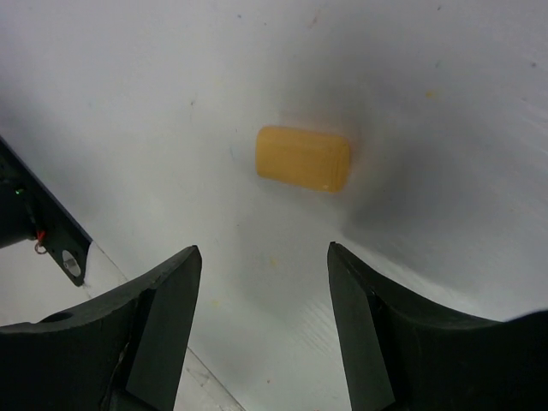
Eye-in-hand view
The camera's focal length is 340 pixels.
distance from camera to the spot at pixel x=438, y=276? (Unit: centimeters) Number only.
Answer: 14.2
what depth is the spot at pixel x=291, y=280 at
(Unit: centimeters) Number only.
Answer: 19.1
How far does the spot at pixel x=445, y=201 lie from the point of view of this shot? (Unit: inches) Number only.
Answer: 5.1
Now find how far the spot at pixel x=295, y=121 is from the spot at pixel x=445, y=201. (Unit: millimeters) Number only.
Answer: 72
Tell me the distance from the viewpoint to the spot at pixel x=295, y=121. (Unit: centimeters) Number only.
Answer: 15.4
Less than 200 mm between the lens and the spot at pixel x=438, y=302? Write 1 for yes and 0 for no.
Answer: 1
